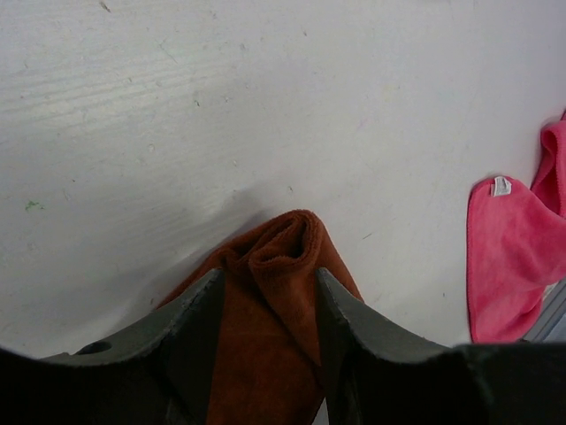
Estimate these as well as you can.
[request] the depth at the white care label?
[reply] That's 35.7 centimeters.
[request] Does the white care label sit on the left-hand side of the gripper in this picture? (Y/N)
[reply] N
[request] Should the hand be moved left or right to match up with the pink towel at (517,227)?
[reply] That's right.
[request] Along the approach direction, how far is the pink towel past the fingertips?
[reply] Around 17.6 centimeters to go.
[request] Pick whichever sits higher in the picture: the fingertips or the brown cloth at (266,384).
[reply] In the picture, the fingertips appear higher than the brown cloth at (266,384).
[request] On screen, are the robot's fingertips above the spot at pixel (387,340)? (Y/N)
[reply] Y.
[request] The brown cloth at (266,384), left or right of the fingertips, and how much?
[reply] 0.6 centimeters left, approximately.
